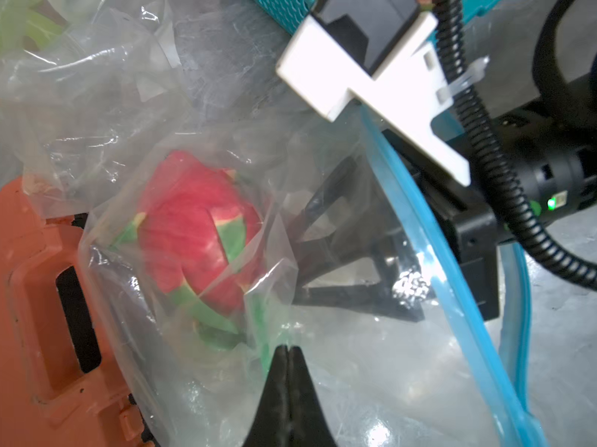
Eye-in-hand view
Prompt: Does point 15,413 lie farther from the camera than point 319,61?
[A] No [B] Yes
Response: B

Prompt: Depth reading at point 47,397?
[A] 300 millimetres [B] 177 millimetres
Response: B

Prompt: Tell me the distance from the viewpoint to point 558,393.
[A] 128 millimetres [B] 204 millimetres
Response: B

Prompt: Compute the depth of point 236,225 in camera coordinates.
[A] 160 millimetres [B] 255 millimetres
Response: A

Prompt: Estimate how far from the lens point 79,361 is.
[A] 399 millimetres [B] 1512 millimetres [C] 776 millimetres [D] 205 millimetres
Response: D

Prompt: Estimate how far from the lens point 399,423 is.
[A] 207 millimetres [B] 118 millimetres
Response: A

